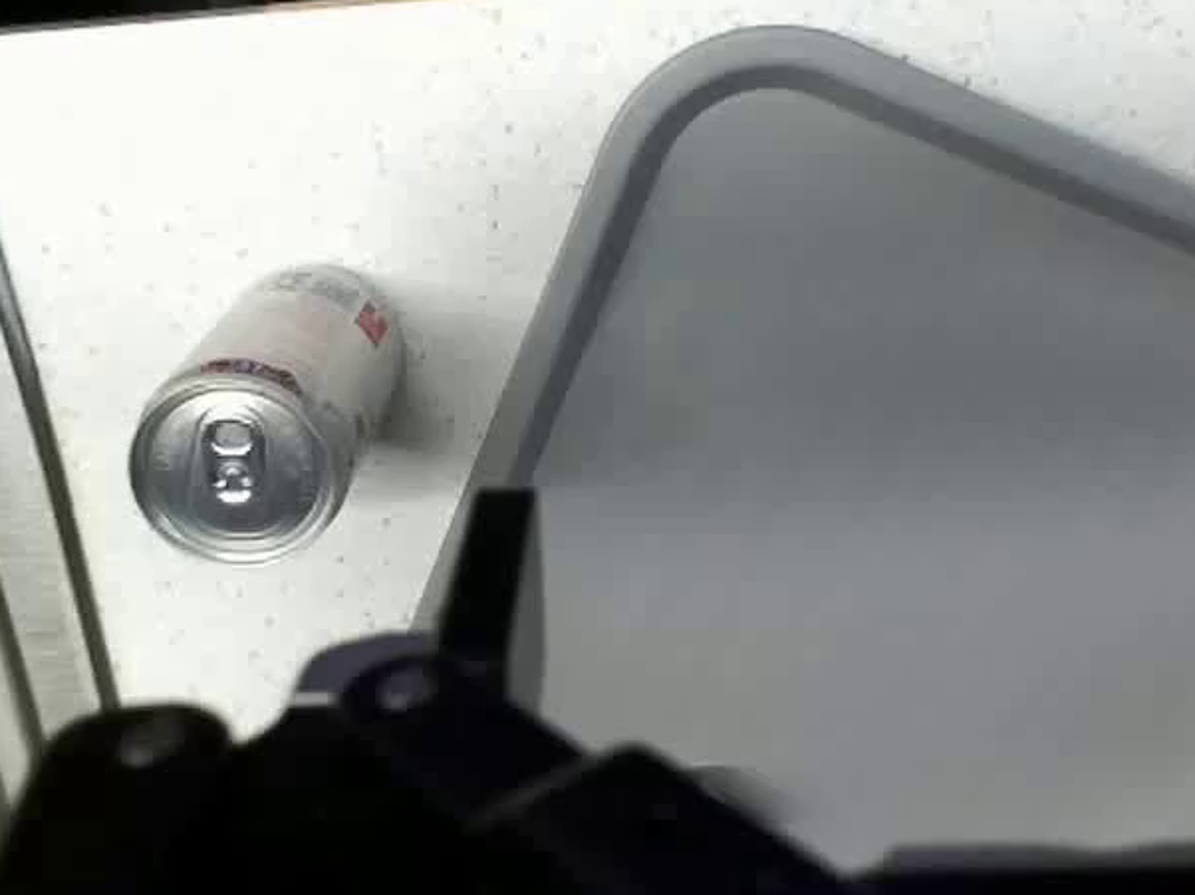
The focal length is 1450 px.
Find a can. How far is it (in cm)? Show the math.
Position in the image: (261, 417)
Endpoints: (182, 367), (358, 455)
Size in pixels = √((358 − 182)² + (455 − 367)²) = 197 px
Actual size ≈ 5.0 cm
Depth = focal length × actual size / size in pixels = 1450 × 5.0 / 197 = 36.8 cm
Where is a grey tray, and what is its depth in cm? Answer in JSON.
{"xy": [949, 393], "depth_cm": 48.0}
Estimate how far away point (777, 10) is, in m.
0.44
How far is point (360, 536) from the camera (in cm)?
49.7
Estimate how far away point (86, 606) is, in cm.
50.4
